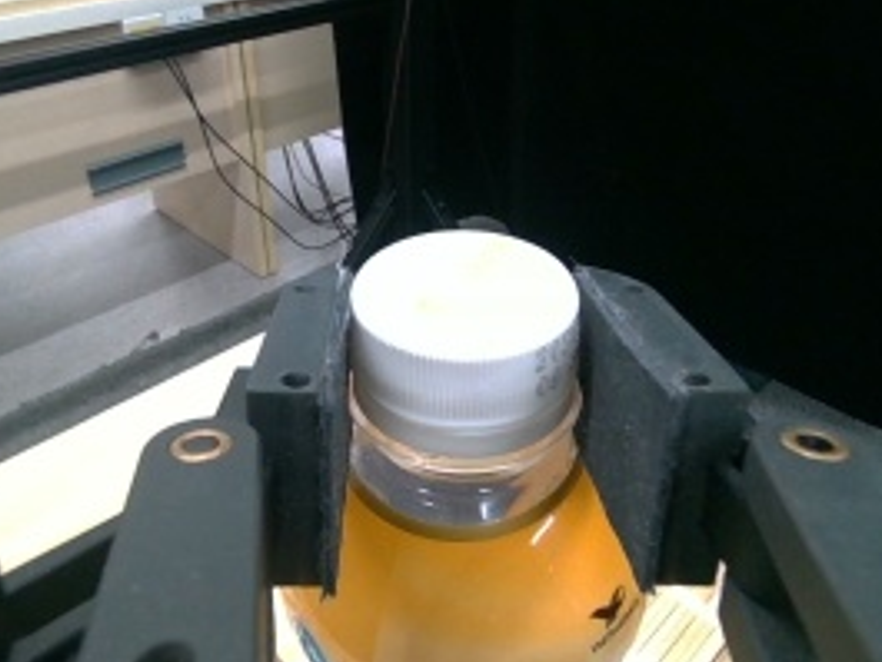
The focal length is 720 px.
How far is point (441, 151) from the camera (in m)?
1.608
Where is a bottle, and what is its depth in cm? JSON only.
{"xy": [487, 580], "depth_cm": 8.2}
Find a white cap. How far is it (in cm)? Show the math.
Location: (460, 294)
Edges: (354, 342), (577, 342)
Size in the image = 577 − 354 = 223 px
Physical size ≈ 2.5 cm
Distance from the camera = focal length × physical size ÷ size in the image = 720 × 2.5 ÷ 223 = 8.1 cm
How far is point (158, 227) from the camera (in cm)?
211.1
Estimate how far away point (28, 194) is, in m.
1.400
